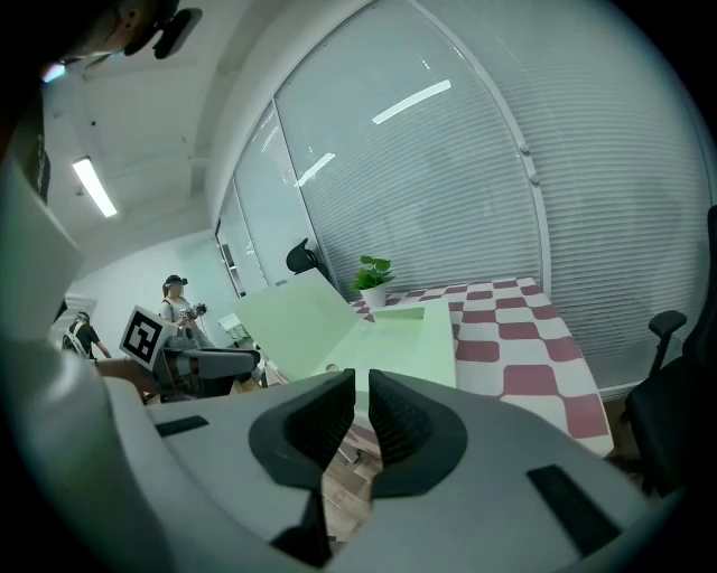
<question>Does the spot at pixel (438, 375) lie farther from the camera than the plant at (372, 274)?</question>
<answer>no</answer>
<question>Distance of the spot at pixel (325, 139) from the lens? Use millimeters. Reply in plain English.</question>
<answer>The estimated depth of the spot at pixel (325, 139) from the camera is 748 mm.</answer>
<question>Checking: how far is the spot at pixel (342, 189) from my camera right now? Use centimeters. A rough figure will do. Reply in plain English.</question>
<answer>The camera is separated from the spot at pixel (342, 189) by 82 cm.</answer>
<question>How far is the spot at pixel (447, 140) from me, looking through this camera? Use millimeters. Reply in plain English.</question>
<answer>The spot at pixel (447, 140) lies at roughly 475 mm from the camera.</answer>
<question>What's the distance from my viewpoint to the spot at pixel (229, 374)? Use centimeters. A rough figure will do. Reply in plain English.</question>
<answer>The camera sees the spot at pixel (229, 374) at a depth of 17 cm.</answer>
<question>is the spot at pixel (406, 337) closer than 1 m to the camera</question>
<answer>yes</answer>
